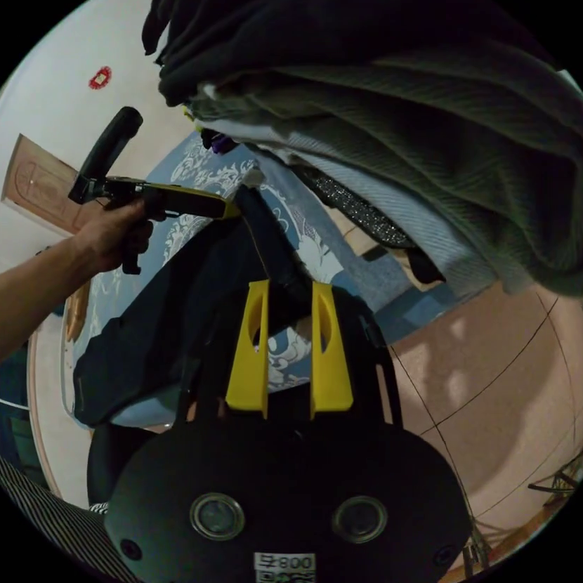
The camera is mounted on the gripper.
From this vantage point, how far off is point (x=419, y=383) in centimeters? Answer: 57.4
Find the distance between point (x=316, y=201) and the camera. Report lengths in centimeters. Answer: 16.4
Depth of point (x=146, y=360) from the viewer in centimeters? Answer: 29.5
If I drew a straight line from point (x=316, y=201) to point (x=183, y=234), how long would it be in centimeters? Answer: 30.8
Is point (x=300, y=135) set back farther from the camera than point (x=192, y=146)? (Y/N) Answer: N
Is point (x=183, y=234) at less than 70 cm from the camera? (Y/N) Answer: Y
